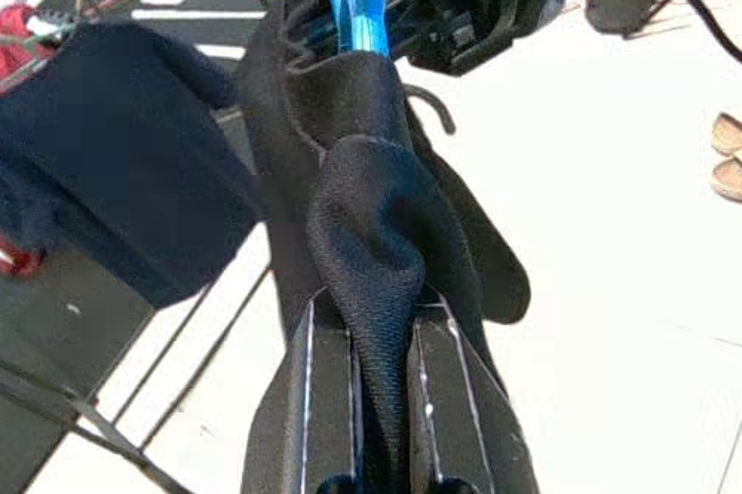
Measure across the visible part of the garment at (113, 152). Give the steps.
True size ≈ 43.6 cm
Edges: (50, 60), (203, 285)
Size in the image = √((203 − 50)² + (285 − 60)²) = 272 px
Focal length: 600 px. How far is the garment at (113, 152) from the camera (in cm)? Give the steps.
Depth = focal length × true size / size in the image = 600 × 43.6 / 272 = 96.2 cm
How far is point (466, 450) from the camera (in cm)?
6.5
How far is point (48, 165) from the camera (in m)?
0.881
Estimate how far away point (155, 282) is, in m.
1.020
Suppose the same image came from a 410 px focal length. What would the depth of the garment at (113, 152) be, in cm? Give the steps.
Depth = focal length × true size / size in the image = 410 × 43.6 / 272 = 65.7 cm
